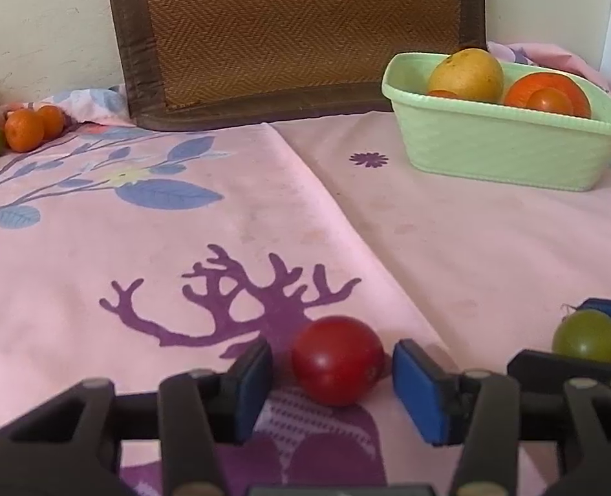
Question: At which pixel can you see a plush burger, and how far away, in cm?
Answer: I'd need a view that shows the plush burger, and this one doesn't.

Question: At which pixel can you see the light green basket, and how far away, in cm?
Answer: (506, 148), 26.9cm

Question: Where in the image do you see a green tomato, and how far from the camera (in cm)?
Answer: (588, 336), 14.5cm

